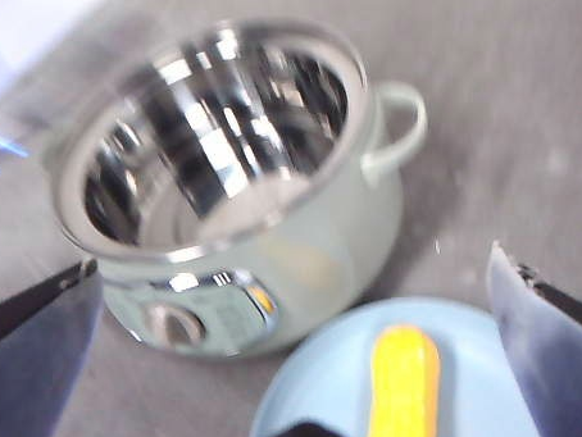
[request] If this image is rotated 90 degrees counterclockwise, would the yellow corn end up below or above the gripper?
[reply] above
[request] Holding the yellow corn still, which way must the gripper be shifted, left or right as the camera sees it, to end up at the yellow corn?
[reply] right
